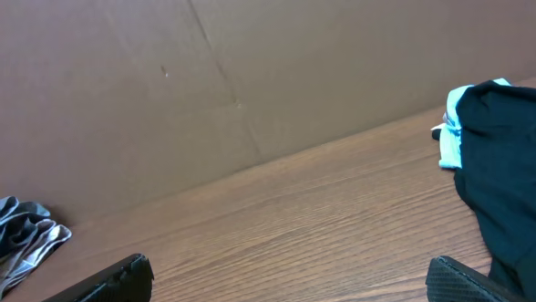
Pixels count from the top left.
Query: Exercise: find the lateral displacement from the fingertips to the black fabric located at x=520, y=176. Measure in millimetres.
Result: Right: 244 mm
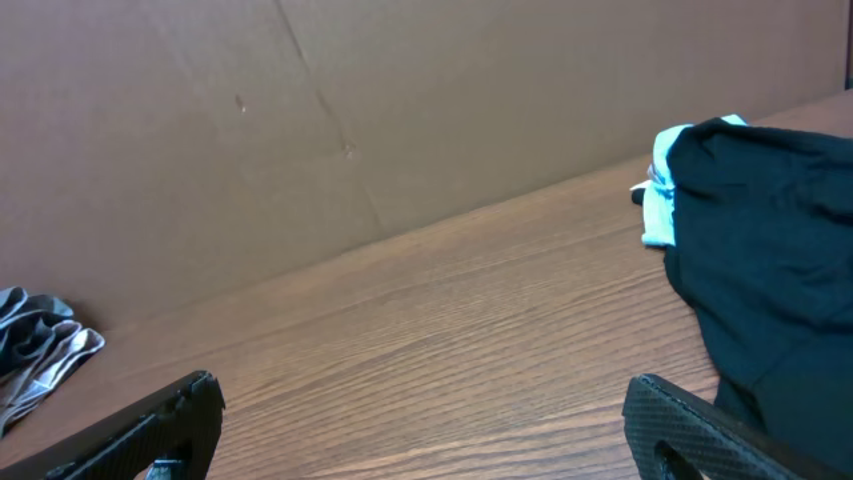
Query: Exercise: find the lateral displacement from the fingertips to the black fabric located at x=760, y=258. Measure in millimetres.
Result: Right: 244 mm
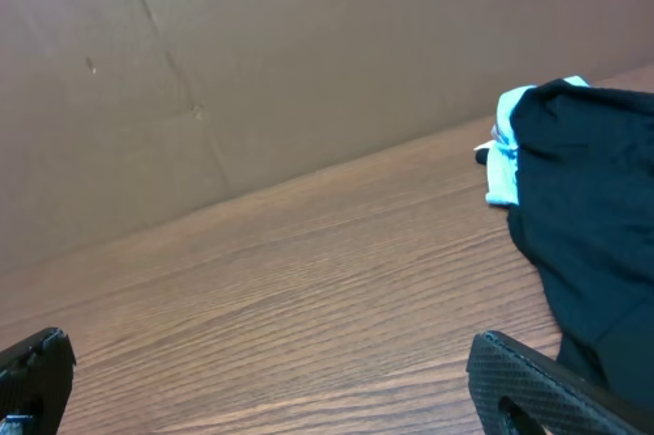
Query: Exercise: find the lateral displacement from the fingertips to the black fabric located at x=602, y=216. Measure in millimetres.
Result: Right: 244 mm
